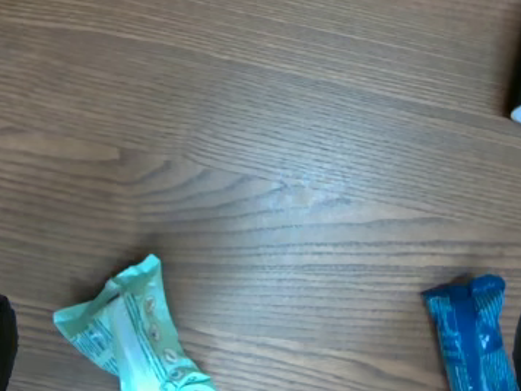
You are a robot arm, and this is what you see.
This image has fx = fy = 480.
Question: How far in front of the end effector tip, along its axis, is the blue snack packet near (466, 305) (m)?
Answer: 0.205 m

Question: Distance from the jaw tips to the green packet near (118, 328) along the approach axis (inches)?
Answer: 6.3 in

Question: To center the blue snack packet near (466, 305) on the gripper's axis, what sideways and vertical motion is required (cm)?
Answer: right 16.0 cm, down 19.1 cm

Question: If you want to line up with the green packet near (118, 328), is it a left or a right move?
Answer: left

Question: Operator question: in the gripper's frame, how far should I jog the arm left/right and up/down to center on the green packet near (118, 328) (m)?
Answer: left 0.092 m, down 0.168 m

